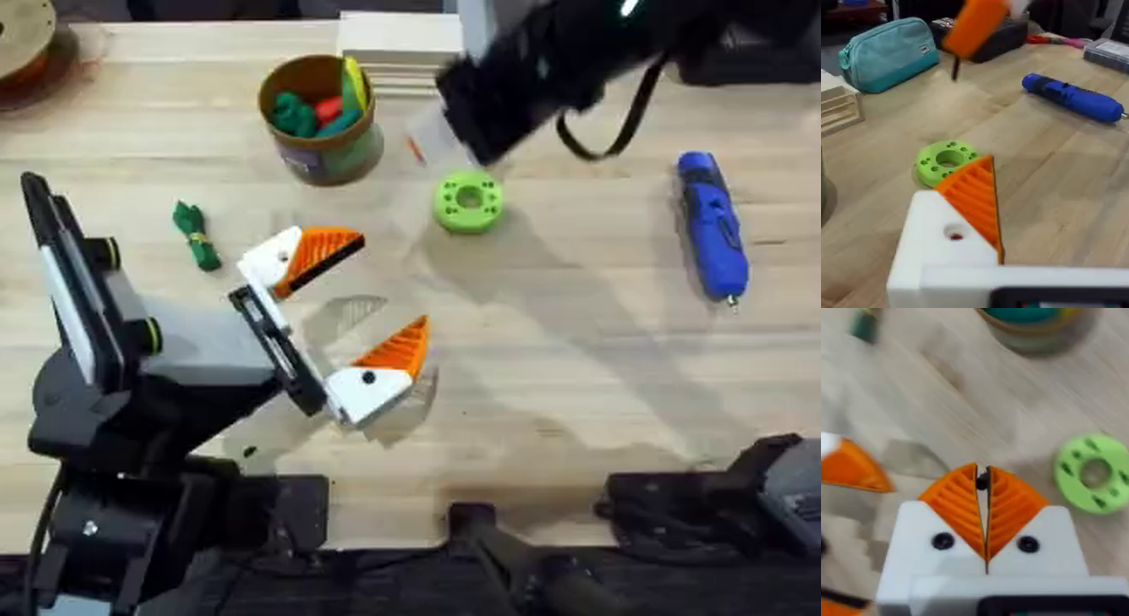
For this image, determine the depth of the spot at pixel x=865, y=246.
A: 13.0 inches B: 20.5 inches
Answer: A: 13.0 inches
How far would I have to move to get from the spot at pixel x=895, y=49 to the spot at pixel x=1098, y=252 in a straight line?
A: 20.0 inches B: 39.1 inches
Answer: A: 20.0 inches
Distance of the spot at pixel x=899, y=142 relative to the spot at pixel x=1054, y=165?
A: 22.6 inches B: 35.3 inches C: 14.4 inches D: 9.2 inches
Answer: D: 9.2 inches
